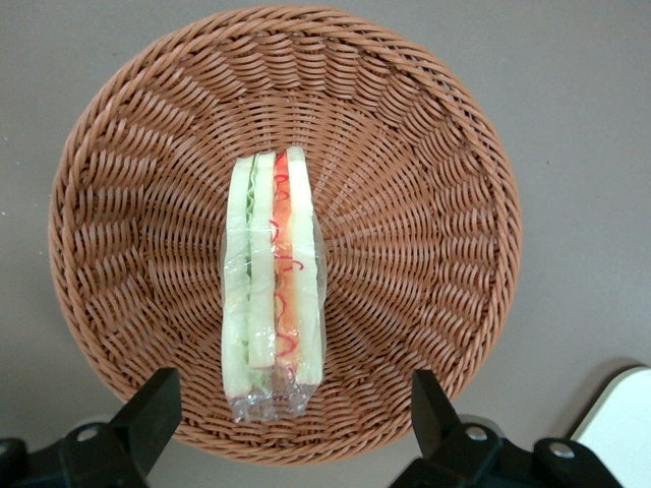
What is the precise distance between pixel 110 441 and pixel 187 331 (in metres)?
0.20

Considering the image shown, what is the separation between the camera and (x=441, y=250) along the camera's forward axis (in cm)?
29.4

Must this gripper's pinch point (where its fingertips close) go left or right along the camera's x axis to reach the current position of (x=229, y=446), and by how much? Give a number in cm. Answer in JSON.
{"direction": "left", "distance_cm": 5.5}

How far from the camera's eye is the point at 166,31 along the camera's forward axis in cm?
26.5

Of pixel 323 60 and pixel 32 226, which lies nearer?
pixel 323 60

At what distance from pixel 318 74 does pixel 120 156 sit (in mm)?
136

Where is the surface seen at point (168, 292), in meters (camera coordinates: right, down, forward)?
(-0.117, 0.031, 0.288)

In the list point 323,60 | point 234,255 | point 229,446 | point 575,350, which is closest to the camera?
point 234,255

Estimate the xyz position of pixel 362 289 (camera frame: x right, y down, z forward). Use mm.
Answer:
(25, 30, 293)

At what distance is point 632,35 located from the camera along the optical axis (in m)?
0.28

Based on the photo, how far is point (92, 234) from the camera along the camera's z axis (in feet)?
0.82

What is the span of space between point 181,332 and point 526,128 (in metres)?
0.30

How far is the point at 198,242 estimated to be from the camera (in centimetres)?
28.0

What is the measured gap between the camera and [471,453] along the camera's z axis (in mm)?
96

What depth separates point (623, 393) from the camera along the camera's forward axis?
33.6 centimetres

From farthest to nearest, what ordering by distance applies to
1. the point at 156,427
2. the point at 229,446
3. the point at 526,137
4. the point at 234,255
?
the point at 526,137 > the point at 229,446 > the point at 234,255 > the point at 156,427

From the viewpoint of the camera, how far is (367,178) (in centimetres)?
28.0

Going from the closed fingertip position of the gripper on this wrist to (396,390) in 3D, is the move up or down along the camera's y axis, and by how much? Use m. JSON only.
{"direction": "down", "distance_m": 0.050}

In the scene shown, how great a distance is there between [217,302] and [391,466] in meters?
0.21

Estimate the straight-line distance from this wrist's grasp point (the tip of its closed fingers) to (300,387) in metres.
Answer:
0.03

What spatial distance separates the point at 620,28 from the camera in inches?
11.10

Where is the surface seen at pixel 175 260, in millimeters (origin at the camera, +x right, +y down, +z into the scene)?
(-111, 8, 285)

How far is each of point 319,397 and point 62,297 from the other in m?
0.19

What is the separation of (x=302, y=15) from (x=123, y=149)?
0.14 m

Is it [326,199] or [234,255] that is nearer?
[234,255]

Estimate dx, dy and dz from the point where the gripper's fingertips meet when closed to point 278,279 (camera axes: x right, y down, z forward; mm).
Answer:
(-14, -37, 40)
